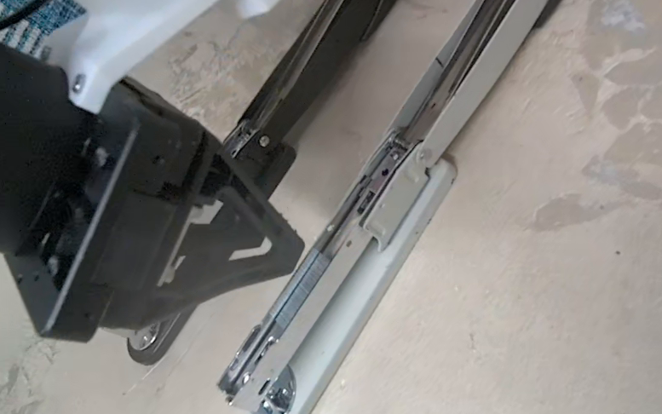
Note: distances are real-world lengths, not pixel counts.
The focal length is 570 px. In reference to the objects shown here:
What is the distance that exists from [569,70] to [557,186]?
0.177 ft

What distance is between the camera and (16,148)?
0.534ft

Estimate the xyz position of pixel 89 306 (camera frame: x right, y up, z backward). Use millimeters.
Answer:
(-67, -26, -165)

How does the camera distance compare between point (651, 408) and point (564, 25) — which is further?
point (564, 25)

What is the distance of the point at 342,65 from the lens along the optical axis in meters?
0.352

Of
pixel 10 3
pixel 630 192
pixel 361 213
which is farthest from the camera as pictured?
pixel 10 3

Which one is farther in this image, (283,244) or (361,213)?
(361,213)

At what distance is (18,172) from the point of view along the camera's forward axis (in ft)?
0.537

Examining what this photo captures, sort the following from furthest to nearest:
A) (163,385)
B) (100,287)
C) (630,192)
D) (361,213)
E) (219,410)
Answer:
1. (163,385)
2. (219,410)
3. (361,213)
4. (630,192)
5. (100,287)

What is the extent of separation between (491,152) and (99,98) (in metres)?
0.169

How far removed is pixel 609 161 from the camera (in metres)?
0.228

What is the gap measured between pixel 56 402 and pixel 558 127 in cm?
35.6

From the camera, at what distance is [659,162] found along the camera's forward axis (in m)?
0.216

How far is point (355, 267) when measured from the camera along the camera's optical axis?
27.4cm

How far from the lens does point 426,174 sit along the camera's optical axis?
0.264 m

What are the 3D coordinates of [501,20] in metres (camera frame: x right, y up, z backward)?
(0.077, 0.078, -0.256)

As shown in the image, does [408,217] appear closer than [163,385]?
Yes

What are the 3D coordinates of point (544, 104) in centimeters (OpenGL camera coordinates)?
(9.8, 4.3, -25.7)

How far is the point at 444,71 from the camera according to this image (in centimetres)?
26.3

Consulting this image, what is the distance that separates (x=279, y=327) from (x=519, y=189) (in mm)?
122

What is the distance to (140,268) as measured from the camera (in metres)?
0.178

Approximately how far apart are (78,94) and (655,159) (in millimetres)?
205

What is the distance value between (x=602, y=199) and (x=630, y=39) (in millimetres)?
71
